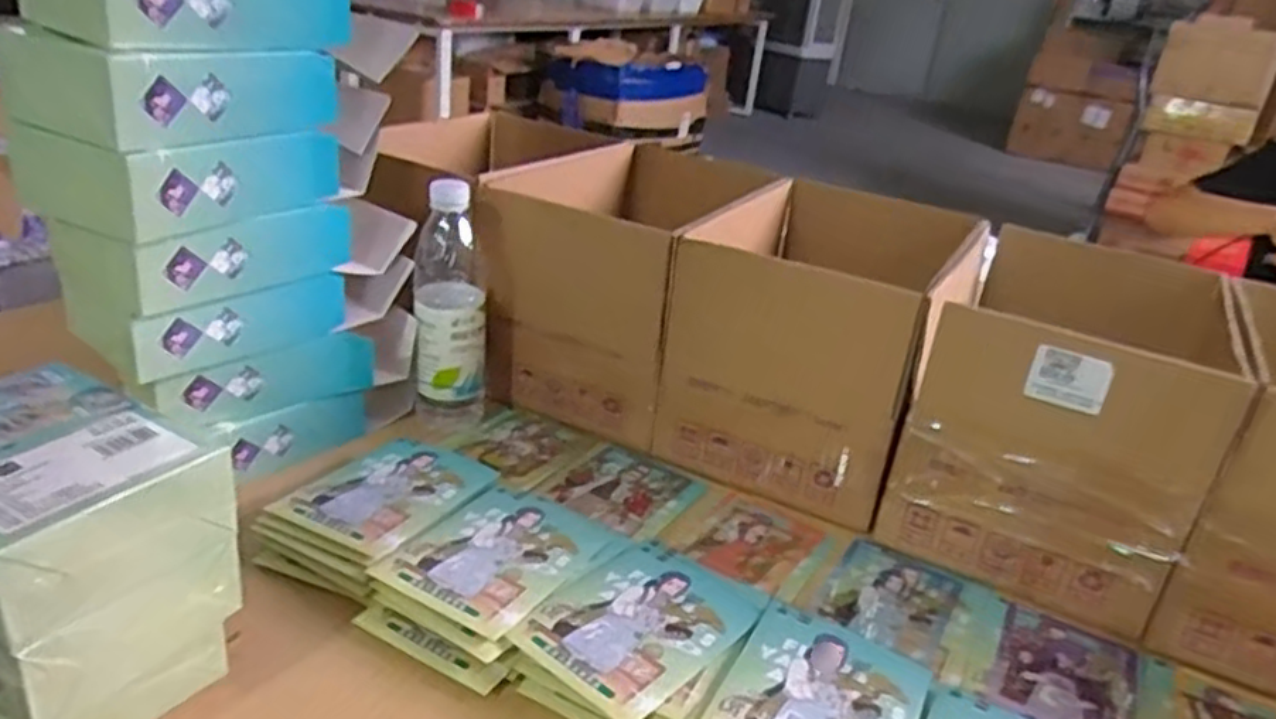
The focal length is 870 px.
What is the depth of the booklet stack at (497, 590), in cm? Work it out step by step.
Edge pixels: (369, 574), (626, 540)
Actual span: about 18.2 cm
Apparent span = sqrt((626 - 369)^2 + (574 - 540)^2) = 259 px
Depth = focal length * actual span / apparent span = 870 * 18.2 / 259 = 61.1 cm
